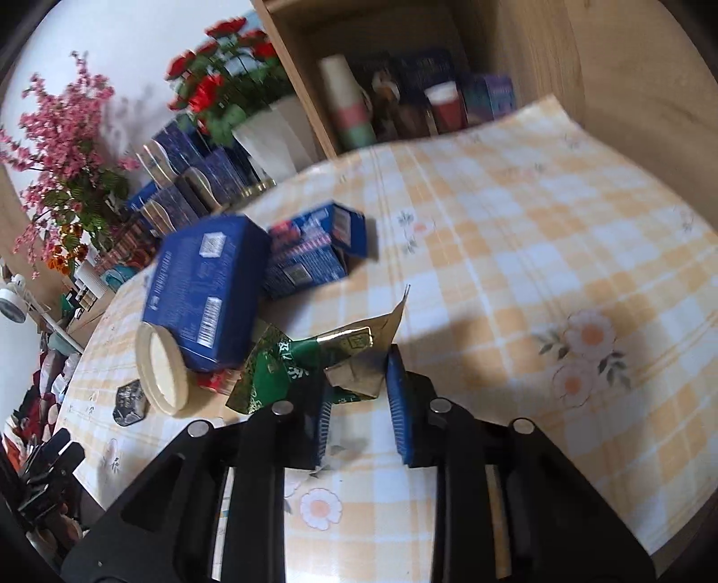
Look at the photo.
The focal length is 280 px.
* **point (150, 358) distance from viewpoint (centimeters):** 21.9
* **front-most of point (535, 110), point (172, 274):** point (172, 274)
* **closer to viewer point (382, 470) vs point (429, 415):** point (429, 415)
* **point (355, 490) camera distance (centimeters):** 11.9
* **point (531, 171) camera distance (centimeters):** 26.7
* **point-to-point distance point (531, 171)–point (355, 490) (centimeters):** 35.9
